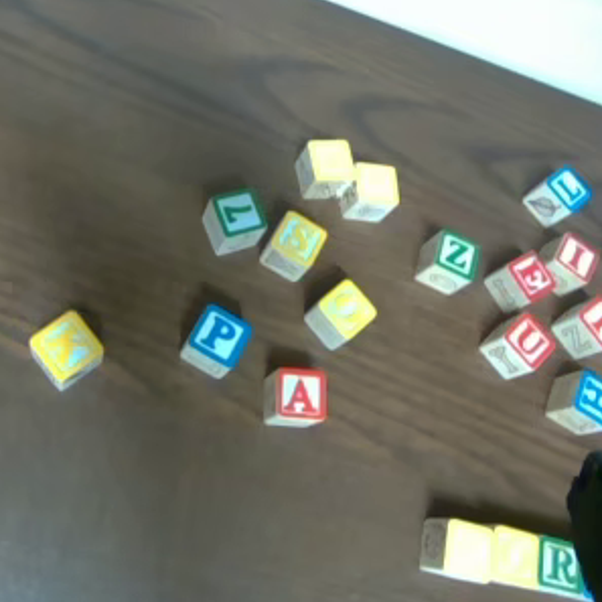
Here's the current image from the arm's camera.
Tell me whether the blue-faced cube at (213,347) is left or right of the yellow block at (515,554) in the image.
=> Left.
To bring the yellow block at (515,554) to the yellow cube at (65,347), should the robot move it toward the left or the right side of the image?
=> Left.
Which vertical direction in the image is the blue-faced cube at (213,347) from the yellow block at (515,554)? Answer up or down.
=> Up.
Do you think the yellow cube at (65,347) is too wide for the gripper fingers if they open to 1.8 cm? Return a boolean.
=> True
